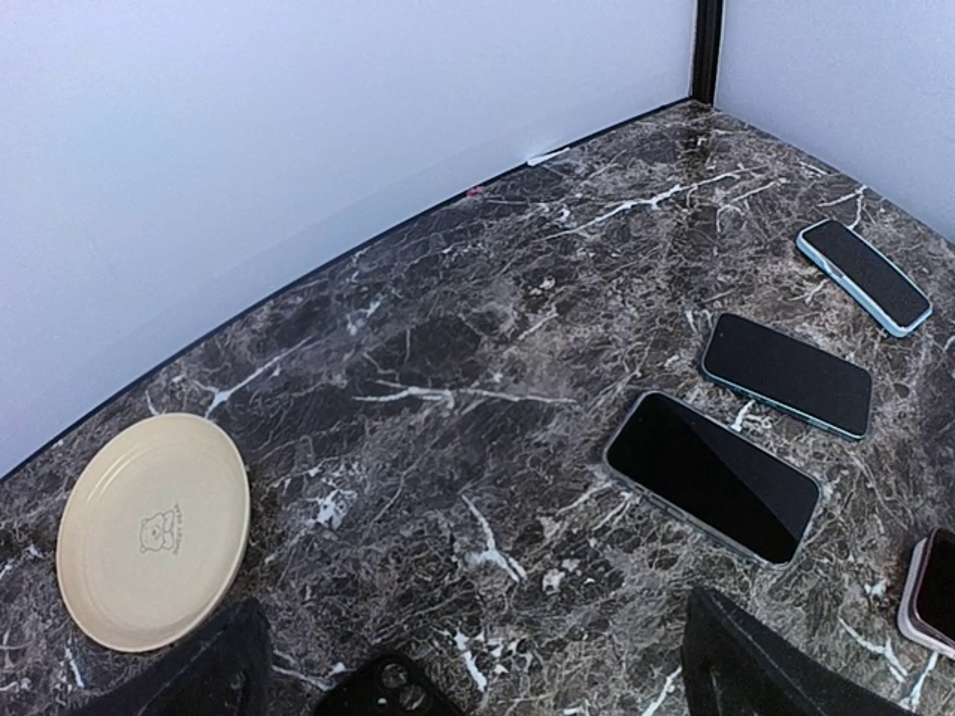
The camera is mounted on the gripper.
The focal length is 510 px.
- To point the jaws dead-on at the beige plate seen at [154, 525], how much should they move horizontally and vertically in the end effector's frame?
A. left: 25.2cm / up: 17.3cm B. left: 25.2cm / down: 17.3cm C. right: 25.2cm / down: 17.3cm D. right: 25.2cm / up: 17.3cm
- B. left: 25.2cm / down: 17.3cm
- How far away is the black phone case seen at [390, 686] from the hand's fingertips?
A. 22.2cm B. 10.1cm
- A. 22.2cm
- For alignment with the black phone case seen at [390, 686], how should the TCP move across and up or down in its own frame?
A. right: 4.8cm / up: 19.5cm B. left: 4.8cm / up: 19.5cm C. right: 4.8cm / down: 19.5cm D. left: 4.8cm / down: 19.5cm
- D. left: 4.8cm / down: 19.5cm
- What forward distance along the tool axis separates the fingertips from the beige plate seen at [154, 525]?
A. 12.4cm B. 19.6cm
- B. 19.6cm
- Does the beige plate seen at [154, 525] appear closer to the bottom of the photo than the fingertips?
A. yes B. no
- B. no
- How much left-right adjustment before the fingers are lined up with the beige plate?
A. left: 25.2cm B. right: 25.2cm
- A. left: 25.2cm
